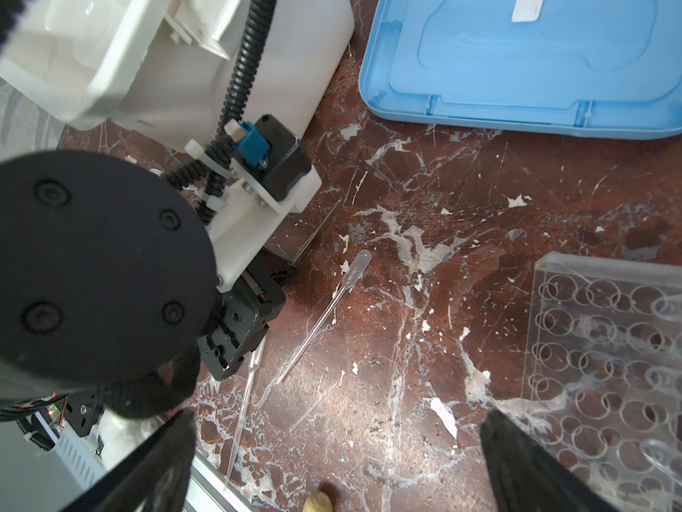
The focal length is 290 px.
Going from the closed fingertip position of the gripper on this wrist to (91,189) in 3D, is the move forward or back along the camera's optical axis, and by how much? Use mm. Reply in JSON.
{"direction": "back", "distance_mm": 21}

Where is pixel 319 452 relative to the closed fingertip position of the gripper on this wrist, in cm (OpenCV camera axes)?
(-1.5, 10.5, 15.0)

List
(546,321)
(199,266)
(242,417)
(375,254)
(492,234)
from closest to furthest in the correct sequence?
(199,266) → (546,321) → (492,234) → (375,254) → (242,417)

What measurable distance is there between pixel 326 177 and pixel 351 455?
0.231m

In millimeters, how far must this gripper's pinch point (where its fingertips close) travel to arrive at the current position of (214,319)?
115

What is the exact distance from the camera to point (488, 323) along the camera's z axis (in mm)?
213

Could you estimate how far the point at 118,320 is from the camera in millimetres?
71

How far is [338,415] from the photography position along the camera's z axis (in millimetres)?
243

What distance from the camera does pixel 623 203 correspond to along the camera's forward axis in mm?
196

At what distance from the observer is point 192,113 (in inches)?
6.88

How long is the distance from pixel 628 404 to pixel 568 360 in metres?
0.035

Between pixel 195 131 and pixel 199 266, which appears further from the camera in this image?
pixel 195 131

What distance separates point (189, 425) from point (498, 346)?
0.201 metres

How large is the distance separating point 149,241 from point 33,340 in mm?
32

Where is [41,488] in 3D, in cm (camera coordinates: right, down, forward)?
(-39.4, 28.7, 36.7)

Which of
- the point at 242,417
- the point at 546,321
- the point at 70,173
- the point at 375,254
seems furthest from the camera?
the point at 242,417

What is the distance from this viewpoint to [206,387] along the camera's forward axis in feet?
0.976

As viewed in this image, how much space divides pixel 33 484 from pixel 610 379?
650mm

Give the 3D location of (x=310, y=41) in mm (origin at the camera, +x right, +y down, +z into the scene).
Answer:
(-25, -162, 233)

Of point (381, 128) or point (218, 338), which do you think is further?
point (381, 128)

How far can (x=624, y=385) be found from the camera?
0.179 metres

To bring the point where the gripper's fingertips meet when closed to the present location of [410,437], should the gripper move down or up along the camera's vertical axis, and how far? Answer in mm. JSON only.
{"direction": "down", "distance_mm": 78}

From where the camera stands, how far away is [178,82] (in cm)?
15.9

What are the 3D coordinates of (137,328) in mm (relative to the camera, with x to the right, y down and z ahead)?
(-53, 18, 74)

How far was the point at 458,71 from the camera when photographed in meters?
0.244

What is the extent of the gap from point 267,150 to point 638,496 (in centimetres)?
28.1

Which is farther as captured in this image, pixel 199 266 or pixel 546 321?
pixel 546 321
